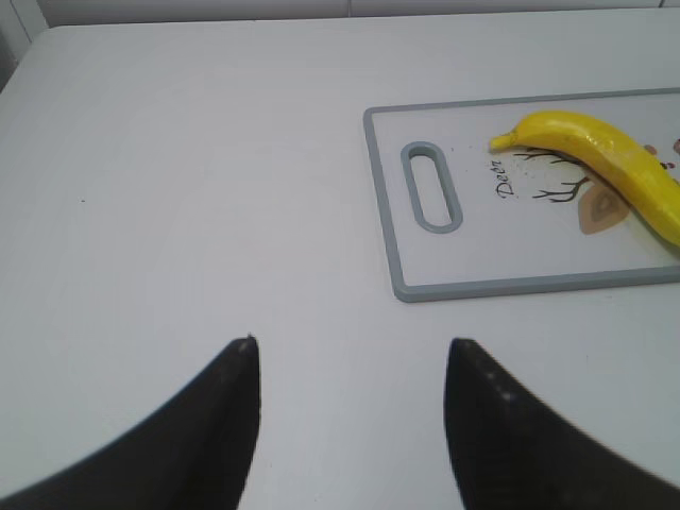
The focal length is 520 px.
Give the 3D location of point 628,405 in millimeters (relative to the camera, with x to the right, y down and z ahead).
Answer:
(184, 107, 340)

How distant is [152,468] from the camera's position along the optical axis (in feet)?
0.23

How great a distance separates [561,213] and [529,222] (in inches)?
1.17

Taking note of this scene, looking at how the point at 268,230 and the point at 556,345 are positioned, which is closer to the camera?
the point at 556,345

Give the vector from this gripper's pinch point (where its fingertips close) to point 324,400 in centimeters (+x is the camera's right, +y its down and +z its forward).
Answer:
(-1.4, 7.3, 22.4)

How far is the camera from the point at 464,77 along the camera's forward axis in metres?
0.56

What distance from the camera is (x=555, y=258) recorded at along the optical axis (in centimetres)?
40.8

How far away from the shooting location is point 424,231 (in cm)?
42.7

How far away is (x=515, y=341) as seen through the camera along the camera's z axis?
36.9cm

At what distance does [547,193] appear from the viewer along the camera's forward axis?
1.476 feet

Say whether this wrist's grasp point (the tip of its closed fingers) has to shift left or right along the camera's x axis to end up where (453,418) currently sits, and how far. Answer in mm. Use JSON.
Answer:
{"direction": "right", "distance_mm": 21}

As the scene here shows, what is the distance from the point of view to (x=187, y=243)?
0.43 m

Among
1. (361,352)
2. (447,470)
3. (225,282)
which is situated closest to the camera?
(447,470)

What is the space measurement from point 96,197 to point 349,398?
0.937ft

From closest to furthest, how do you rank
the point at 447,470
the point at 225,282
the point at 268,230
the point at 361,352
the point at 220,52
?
the point at 447,470 < the point at 361,352 < the point at 225,282 < the point at 268,230 < the point at 220,52

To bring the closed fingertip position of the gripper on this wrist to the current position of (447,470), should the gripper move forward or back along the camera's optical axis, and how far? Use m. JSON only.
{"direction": "forward", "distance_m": 0.196}

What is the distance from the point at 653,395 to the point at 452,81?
35.6 cm

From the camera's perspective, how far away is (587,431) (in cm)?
33.0

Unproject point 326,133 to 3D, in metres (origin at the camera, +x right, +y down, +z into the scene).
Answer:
(-0.016, -0.104, 0.508)

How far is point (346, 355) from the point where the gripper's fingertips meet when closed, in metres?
0.25

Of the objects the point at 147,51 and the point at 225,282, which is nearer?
the point at 225,282

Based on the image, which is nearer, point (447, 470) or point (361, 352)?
point (447, 470)

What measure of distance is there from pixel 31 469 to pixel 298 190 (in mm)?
276

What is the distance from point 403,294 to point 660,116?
1.093ft

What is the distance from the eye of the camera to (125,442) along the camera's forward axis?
0.252 ft

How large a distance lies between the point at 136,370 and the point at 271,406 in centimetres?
9.8

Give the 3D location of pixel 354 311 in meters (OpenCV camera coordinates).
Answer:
(0.008, 0.053, 0.385)
